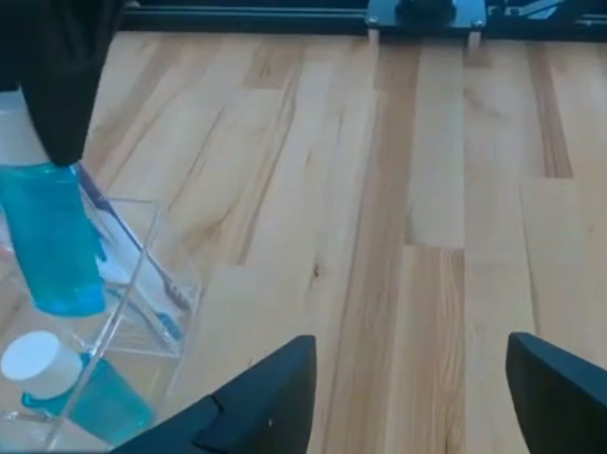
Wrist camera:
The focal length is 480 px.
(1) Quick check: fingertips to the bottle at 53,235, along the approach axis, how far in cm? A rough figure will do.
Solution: Around 8 centimetres forward.
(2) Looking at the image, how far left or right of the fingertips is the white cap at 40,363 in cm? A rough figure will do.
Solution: 15 centimetres left.
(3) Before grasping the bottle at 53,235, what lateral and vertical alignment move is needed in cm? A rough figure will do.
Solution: Approximately 14 centimetres left and 0 centimetres up.
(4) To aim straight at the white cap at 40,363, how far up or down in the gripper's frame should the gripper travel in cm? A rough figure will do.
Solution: 5 centimetres down in the tool frame.
